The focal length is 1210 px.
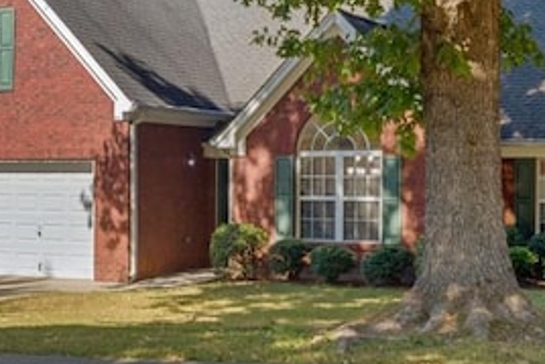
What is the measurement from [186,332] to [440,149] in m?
3.63

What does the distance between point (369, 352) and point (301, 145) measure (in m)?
12.1

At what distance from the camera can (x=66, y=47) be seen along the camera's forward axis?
23967 mm

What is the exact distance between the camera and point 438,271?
12755 mm

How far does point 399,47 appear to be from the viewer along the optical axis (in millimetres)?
12660

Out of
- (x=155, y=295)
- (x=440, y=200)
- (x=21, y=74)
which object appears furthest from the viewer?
(x=21, y=74)

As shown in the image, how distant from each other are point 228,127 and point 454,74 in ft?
37.9

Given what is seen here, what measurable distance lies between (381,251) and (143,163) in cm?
512

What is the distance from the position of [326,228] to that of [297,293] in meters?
3.37

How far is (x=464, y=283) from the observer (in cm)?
1260

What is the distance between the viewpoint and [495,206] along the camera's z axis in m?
12.7

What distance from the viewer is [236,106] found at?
1033 inches

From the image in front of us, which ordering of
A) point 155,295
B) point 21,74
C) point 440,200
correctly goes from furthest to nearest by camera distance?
point 21,74, point 155,295, point 440,200

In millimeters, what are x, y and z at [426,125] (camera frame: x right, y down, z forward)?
(1631, -605, 12852)

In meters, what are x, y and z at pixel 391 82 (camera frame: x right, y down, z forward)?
(1.33, -1.11, 13.49)

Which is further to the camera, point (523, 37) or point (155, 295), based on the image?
point (155, 295)

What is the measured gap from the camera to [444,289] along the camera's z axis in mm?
12673

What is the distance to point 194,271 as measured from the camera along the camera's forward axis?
82.7 feet

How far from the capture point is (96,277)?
78.2 feet

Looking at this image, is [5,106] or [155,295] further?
[5,106]

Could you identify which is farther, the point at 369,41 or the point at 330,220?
the point at 330,220

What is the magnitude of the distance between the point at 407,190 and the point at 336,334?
9.90 metres

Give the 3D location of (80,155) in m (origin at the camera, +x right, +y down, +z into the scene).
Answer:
(-3.77, -0.53, 23.92)
